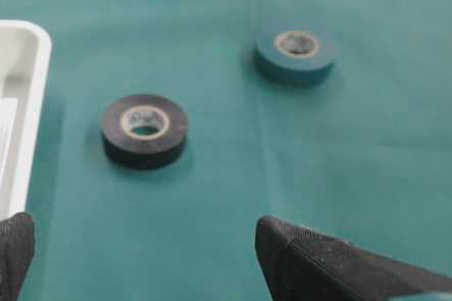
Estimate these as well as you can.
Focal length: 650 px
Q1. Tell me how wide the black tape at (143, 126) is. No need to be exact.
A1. 6 centimetres

